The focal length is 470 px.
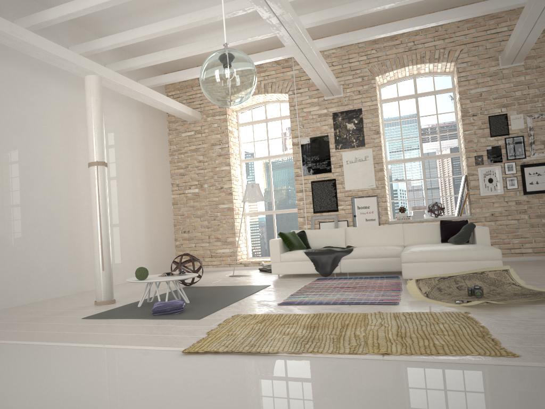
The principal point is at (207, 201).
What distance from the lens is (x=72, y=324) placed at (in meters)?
4.93

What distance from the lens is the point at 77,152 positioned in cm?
832

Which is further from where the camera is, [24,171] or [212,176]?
[212,176]

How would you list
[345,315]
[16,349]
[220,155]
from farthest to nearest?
[220,155] → [345,315] → [16,349]

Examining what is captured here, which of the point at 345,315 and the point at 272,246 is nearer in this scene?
the point at 345,315

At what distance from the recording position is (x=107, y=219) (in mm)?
6404

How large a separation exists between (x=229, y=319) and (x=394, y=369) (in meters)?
2.03

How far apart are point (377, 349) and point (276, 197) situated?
7.91m

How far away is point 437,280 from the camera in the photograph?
523 cm

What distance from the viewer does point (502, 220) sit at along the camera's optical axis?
8.51 metres

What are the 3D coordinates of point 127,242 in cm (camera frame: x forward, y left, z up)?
(945, 159, -81)

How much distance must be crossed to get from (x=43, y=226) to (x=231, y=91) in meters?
4.63

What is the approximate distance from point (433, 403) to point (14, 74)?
22.7 feet

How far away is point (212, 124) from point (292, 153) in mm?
1951

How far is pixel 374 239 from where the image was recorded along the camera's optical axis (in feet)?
26.5

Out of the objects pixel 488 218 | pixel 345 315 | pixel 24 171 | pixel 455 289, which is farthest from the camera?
pixel 488 218

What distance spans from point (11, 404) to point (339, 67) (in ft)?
29.5

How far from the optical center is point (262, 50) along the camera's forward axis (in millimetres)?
10475

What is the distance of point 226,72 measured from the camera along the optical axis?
3.86 metres

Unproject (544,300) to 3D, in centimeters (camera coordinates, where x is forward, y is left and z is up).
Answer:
(451, -321, -93)

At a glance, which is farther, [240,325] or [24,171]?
[24,171]

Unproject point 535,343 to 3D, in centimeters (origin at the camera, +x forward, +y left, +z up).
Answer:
(305, -211, -91)

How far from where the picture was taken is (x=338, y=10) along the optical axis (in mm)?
7447
